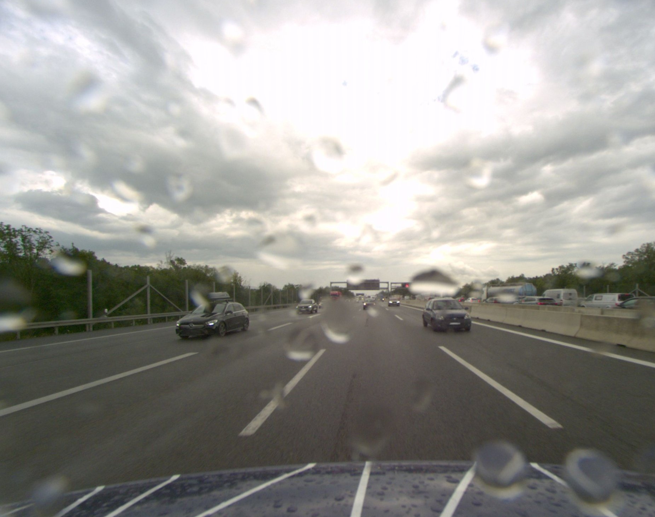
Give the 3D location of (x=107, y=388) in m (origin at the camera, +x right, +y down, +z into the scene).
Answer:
(-4.35, 2.64, 6.81)

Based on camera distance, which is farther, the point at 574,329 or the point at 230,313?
the point at 230,313

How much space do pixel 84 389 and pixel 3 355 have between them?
8.84 meters

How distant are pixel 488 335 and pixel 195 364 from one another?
34.1 feet

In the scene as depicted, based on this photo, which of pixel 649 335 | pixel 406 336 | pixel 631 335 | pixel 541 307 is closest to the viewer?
pixel 649 335

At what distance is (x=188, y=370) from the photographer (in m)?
8.12

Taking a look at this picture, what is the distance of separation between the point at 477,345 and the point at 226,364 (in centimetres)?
760

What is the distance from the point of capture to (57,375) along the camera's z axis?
8.33m

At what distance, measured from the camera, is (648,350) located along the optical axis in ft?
22.1

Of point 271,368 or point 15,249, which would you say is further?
point 15,249

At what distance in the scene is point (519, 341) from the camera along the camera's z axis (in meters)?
10.1

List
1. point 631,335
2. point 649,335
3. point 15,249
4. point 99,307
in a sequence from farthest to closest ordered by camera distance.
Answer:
point 15,249, point 99,307, point 631,335, point 649,335

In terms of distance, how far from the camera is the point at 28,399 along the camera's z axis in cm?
634

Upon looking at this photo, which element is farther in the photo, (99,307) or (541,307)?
(99,307)

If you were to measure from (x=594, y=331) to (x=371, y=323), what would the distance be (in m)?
12.2

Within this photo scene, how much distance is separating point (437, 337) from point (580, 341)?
15.6 feet

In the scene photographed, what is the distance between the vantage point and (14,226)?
5816 centimetres

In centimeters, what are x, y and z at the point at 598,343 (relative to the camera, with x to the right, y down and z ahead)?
(809, 247, 837)

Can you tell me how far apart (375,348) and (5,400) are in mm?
8234

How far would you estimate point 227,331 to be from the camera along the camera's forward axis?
14768 millimetres

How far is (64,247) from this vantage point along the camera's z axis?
65872mm

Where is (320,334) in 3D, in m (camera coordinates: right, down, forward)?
(-0.23, 3.56, 14.77)

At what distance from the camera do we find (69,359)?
35.9 feet
